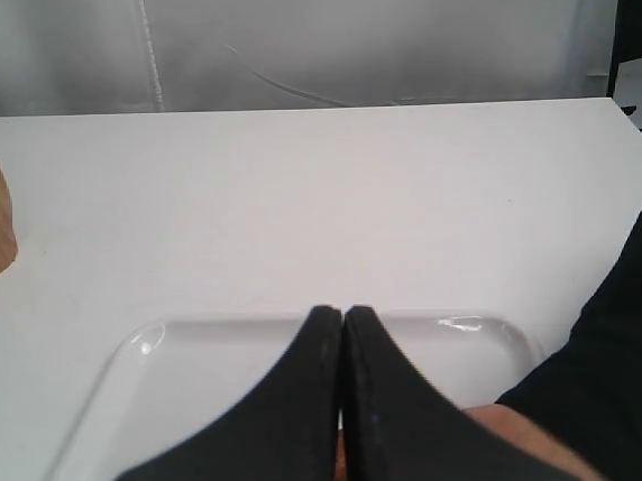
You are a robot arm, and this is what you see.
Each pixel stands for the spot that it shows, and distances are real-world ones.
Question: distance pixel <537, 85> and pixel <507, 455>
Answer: The distance is about 78.3 cm.

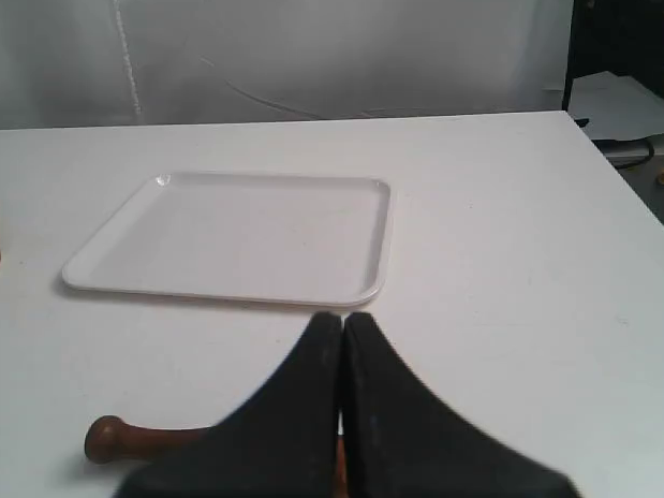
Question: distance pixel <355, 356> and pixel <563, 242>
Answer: The distance is about 41.6 cm.

